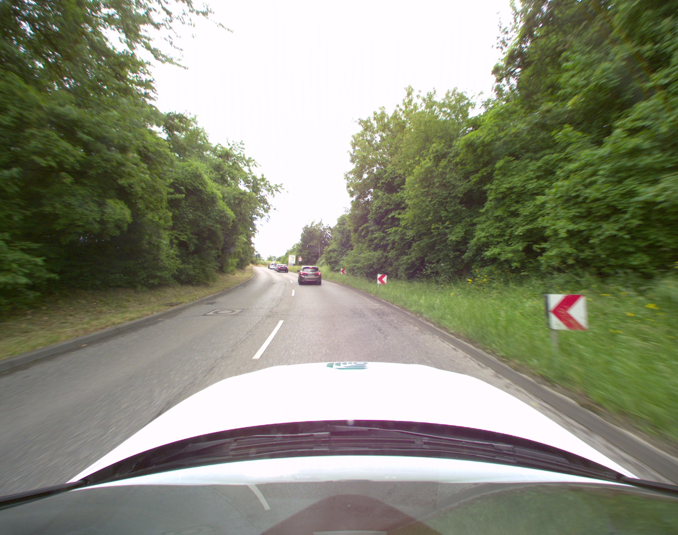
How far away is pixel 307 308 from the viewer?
365 inches

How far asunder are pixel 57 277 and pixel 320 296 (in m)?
8.79

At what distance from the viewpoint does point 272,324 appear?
21.8ft

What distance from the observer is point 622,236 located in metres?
4.69

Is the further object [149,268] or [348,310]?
[149,268]

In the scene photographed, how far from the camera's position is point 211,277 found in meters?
15.3

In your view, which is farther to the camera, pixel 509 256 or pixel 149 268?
pixel 149 268

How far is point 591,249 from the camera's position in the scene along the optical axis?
17.8 feet

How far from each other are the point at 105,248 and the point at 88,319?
3.88 m

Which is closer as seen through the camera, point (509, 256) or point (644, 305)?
point (644, 305)

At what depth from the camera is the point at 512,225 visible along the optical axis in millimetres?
7509

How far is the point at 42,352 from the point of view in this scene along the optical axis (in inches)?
170

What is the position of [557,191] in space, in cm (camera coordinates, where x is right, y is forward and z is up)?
(493, 585, 169)

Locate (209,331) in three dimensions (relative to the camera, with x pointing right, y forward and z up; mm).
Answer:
(-3189, 6020, -1536)

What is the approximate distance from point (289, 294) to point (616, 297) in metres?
12.2

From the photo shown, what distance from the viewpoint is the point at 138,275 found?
1015 cm

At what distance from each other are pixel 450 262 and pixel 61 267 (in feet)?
42.8

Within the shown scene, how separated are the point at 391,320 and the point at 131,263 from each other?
984cm

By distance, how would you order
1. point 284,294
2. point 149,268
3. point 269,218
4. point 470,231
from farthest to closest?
point 269,218 > point 284,294 > point 149,268 > point 470,231

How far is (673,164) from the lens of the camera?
16.6ft

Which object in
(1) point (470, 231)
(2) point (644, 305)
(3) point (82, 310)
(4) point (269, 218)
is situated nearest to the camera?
(2) point (644, 305)

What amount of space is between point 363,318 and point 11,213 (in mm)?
8571

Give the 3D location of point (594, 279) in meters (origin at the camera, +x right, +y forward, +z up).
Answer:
(5.41, 5.47, -0.29)
